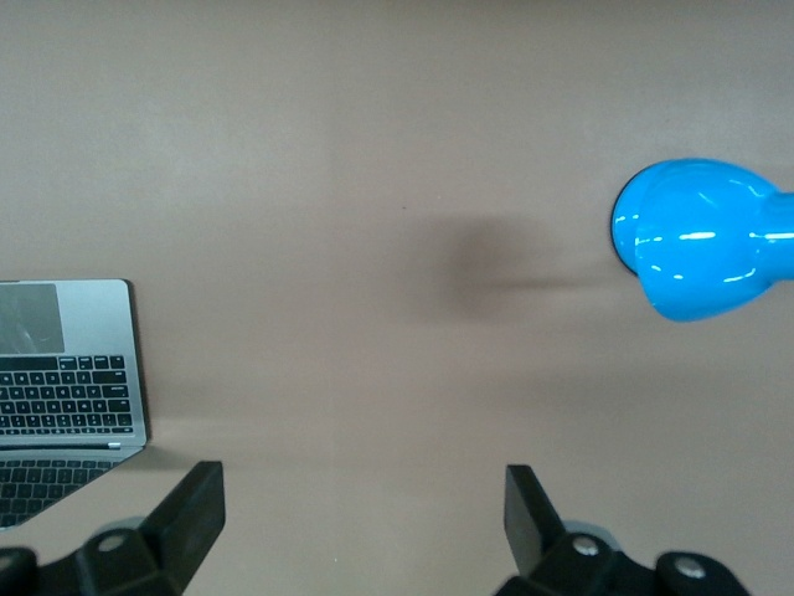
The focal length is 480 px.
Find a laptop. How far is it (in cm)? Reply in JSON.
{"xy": [72, 412], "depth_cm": 59.1}
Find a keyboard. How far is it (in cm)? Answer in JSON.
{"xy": [51, 394], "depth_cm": 58.6}
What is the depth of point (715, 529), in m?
0.627
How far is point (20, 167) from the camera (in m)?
0.545
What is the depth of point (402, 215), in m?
0.556
